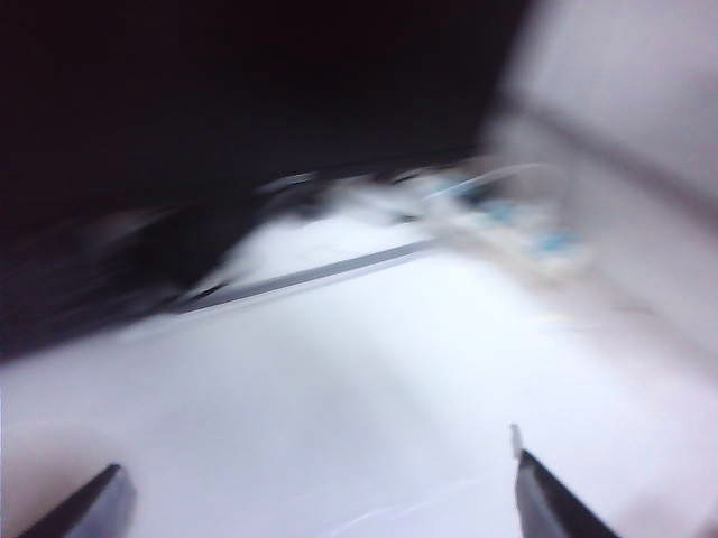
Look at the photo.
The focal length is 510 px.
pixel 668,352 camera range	0.58 meters
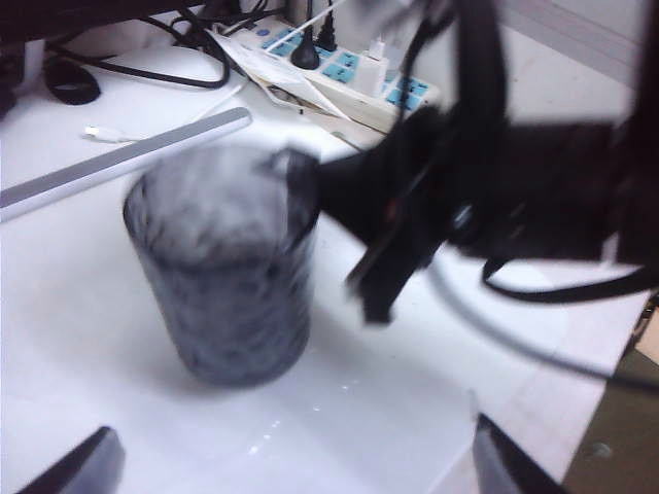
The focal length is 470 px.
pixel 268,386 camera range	0.26 meters
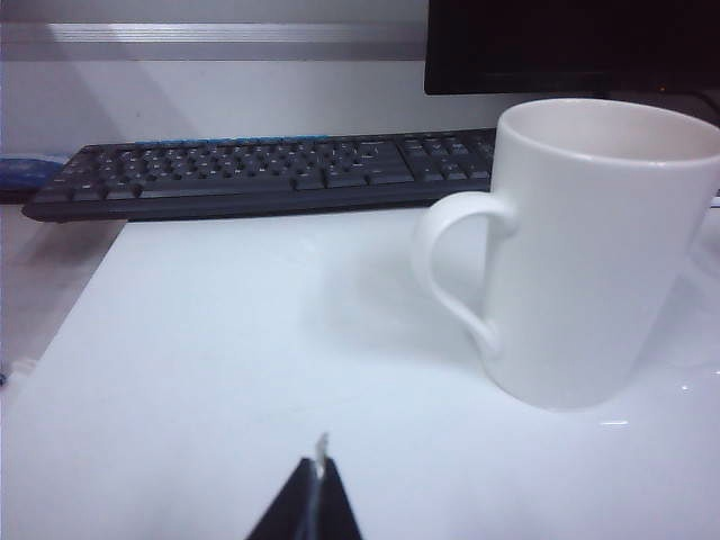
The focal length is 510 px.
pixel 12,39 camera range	0.53 meters
